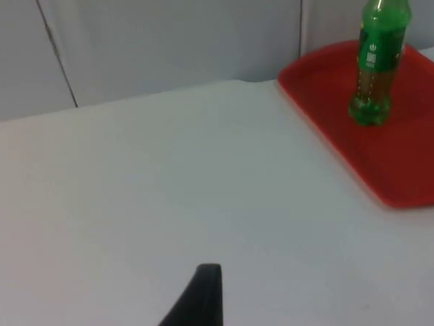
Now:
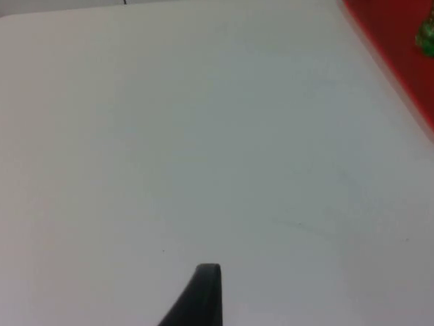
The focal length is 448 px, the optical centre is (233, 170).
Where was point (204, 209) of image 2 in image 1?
[167, 302]
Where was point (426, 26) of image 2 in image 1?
[356, 99]
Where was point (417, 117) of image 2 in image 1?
[360, 183]
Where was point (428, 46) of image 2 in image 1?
[361, 117]
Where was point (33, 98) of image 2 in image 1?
out of view
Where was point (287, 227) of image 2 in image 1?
[251, 310]
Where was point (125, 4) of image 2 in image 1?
[76, 107]
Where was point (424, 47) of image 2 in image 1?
[357, 118]
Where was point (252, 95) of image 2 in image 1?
[205, 181]
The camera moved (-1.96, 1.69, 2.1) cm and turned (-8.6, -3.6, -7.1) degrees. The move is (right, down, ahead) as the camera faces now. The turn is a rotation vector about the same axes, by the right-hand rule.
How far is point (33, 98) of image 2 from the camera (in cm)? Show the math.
Same point in image 1: out of view, so can't triangulate
Estimated depth ≈ 57.1 cm
